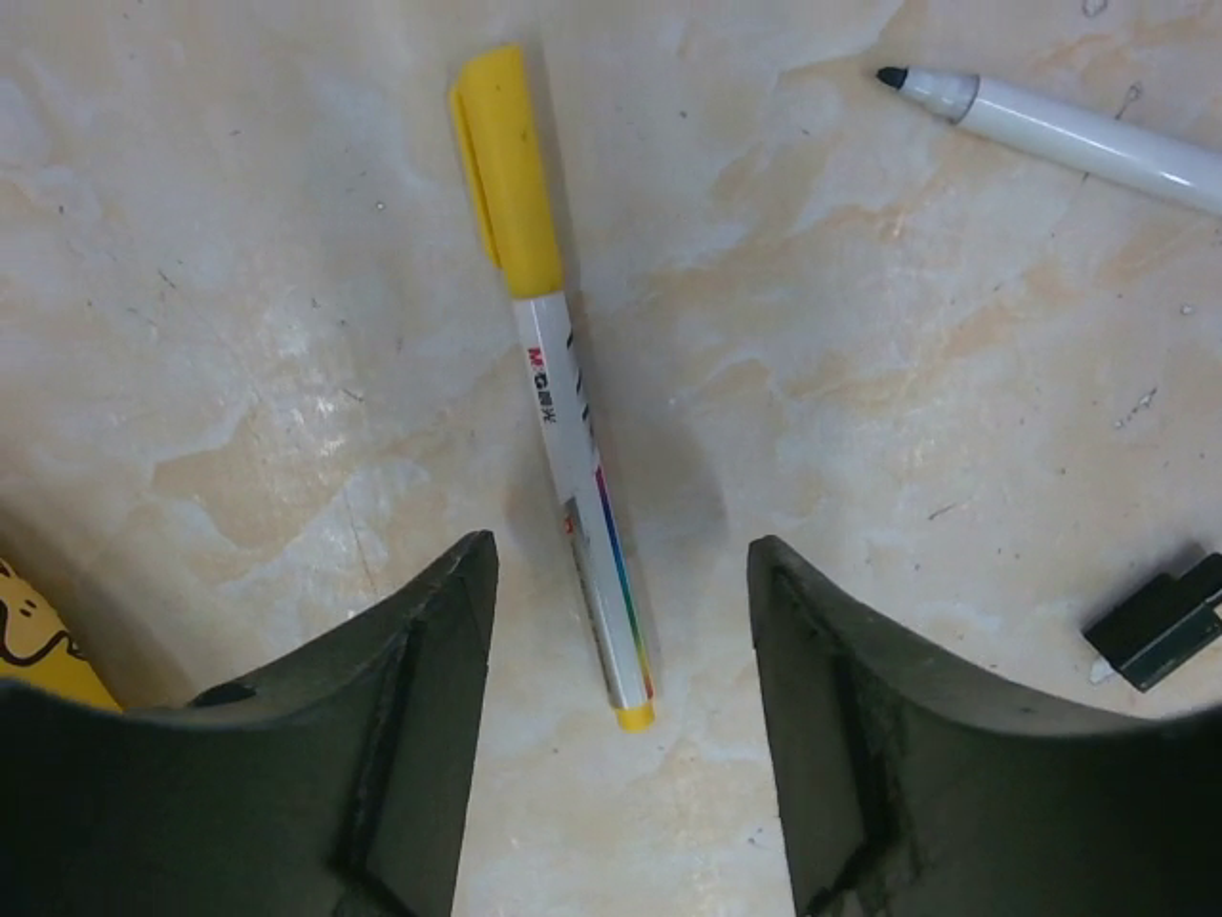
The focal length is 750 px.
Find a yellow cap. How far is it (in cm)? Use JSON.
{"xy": [489, 96], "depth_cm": 12.7}
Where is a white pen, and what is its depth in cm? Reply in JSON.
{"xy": [1089, 142], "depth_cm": 13.4}
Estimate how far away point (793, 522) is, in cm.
16.4
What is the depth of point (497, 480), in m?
0.160
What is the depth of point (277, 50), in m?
0.134
